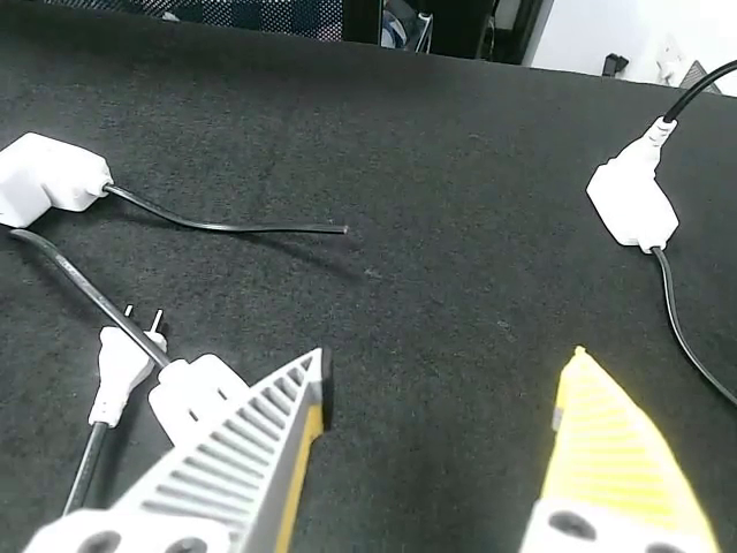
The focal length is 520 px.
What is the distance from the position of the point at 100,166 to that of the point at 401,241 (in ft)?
0.51

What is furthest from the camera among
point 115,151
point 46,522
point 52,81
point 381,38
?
point 381,38

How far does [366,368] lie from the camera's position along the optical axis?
0.722 ft

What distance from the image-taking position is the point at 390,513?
0.604 ft

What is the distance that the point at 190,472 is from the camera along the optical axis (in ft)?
0.28

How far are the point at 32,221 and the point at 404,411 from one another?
19.6cm

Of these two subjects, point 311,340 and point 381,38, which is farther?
point 381,38

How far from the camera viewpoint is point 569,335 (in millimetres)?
240

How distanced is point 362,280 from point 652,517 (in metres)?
0.18

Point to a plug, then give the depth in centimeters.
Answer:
(121, 357), 20.2 centimeters

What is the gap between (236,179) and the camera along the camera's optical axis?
290 mm

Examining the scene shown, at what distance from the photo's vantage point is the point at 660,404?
0.726ft

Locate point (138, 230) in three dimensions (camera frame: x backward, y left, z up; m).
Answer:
(-0.259, 0.107, 0.020)

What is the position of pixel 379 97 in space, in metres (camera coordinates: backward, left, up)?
(-0.356, -0.016, 0.118)

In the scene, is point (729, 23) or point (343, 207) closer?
point (343, 207)

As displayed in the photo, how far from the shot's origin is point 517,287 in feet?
0.84

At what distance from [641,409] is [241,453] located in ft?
0.63

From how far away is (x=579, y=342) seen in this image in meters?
0.24
